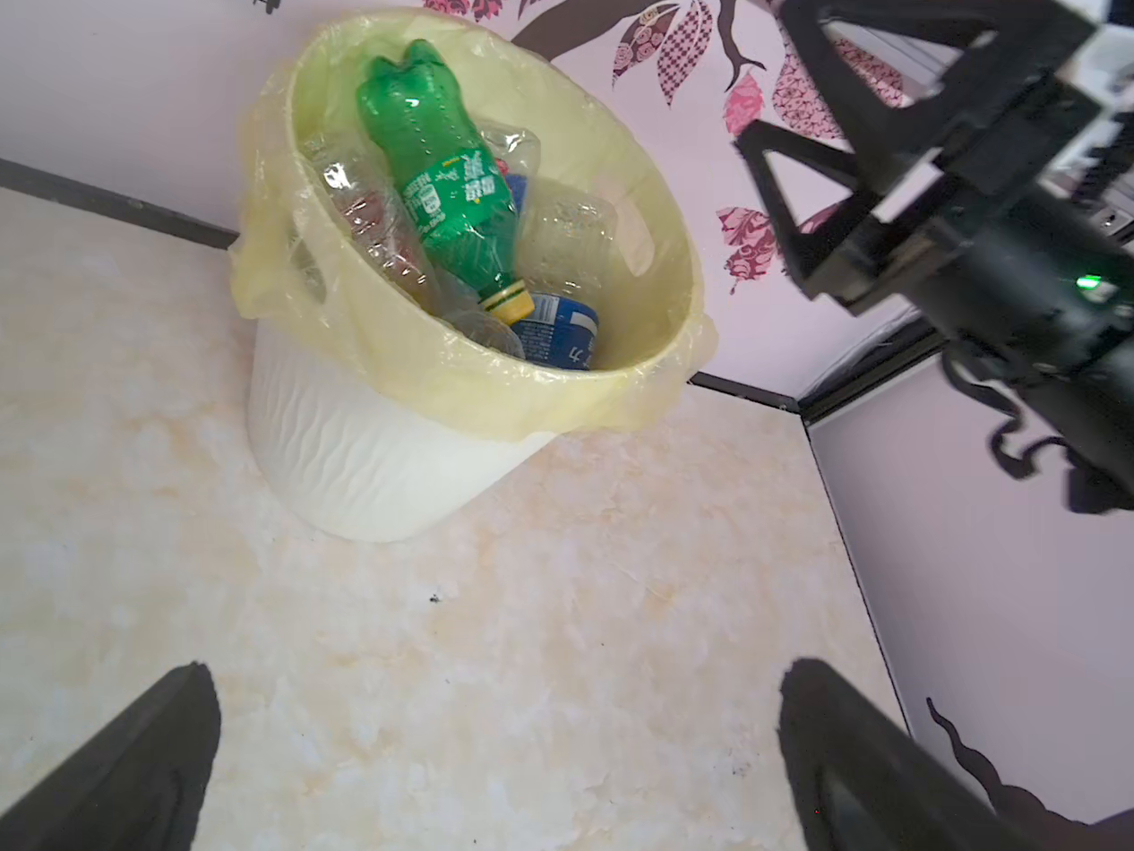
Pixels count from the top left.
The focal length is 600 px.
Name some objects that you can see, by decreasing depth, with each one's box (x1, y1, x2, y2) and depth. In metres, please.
- clear plastic bottle: [517, 178, 614, 305], 0.489 m
- clear plastic bottle: [477, 120, 541, 212], 0.471 m
- white trash bin: [247, 321, 554, 542], 0.382 m
- green plastic bottle: [357, 39, 535, 325], 0.345 m

